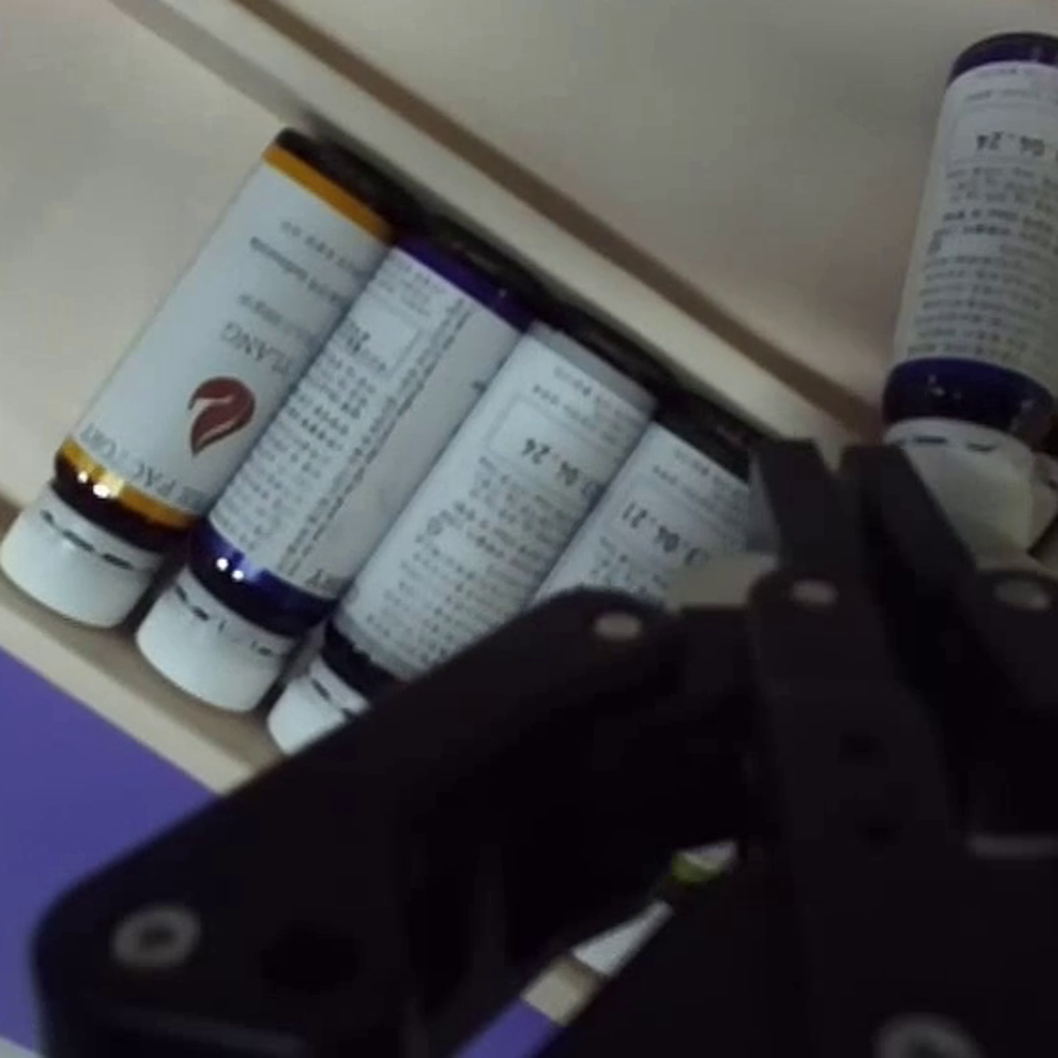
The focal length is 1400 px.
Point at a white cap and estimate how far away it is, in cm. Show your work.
Pixel: (77, 569)
Opposite edges: (12, 527), (138, 601)
Apparent size = √((138 - 12)² + (601 - 527)²) = 146 px
Physical size ≈ 2.1 cm
Depth = focal length · physical size / apparent size = 1400 · 2.1 / 146 = 20.1 cm
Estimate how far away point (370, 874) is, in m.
0.091
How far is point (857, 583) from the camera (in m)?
0.131
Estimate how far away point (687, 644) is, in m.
0.127
